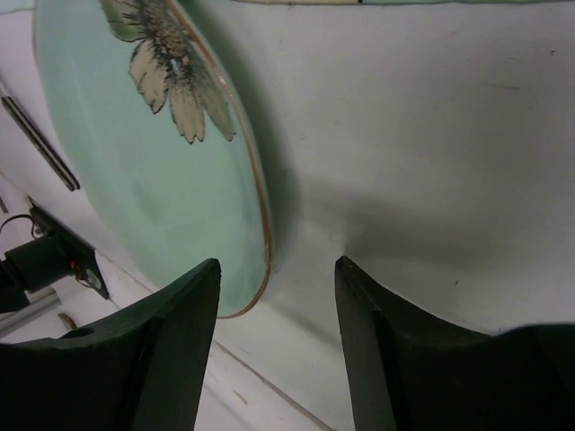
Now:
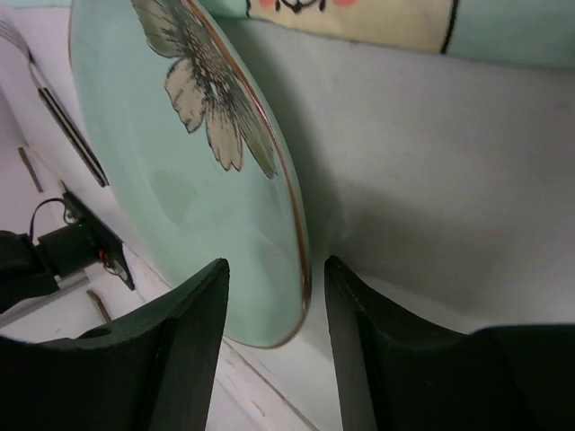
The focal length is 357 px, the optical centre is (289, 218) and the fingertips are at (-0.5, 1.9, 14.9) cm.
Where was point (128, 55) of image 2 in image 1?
[94, 44]
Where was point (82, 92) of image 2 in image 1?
[48, 91]
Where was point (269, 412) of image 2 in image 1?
[251, 399]
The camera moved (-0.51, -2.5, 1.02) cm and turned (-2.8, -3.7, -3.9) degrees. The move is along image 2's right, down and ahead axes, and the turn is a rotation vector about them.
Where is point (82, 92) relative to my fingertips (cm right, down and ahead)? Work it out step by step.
Same point in image 1: (48, 91)
Lens distortion: small
With the camera's turn undone = (48, 91) rotated by (2.8, 3.7, 3.9) degrees = (85, 61)
Disparity in y = 61 - 92 = -31 px
Pixels from centre = 61 - 218 = -157 px
Depth = (focal length · move down - pixels from centre · move ahead) / disparity = (357 · (-2.5) - (-157) · 1.02) / (-31) = (-892.5 - (-160.14)) / (-31) = -732.36 / (-31) = 23.6 cm
Right of the camera ≈ -13.9 cm
Down from the camera ≈ -8.4 cm
From the fingertips = (right, down, depth) - fingertips = (-13.9, -8.4, 23.6) - (-0.5, 1.9, 14.9) = (-13.4, -10.3, 8.7) cm
Is that point where the fingertips would close? no
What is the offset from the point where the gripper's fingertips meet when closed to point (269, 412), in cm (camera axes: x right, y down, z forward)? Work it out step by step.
Same point in image 1: (251, 399)
Lens distortion: small
With the camera's turn undone = (251, 399) rotated by (2.8, 3.7, 3.9) degrees = (264, 375)
Disparity in y = 375 - 412 = -37 px
Pixels from centre = 375 - 218 = 157 px
Depth = (focal length · move down - pixels from centre · move ahead) / disparity = (357 · (-2.5) - 157 · 1.02) / (-37) = (-892.5 - 160.14) / (-37) = -1052.64 / (-37) = 28.4 cm
Right of the camera ≈ -1.6 cm
Down from the camera ≈ 15.7 cm
From the fingertips = (right, down, depth) - fingertips = (-1.6, 15.7, 28.4) - (-0.5, 1.9, 14.9) = (-1.1, 13.8, 13.5) cm
Is that point where the fingertips would close? no
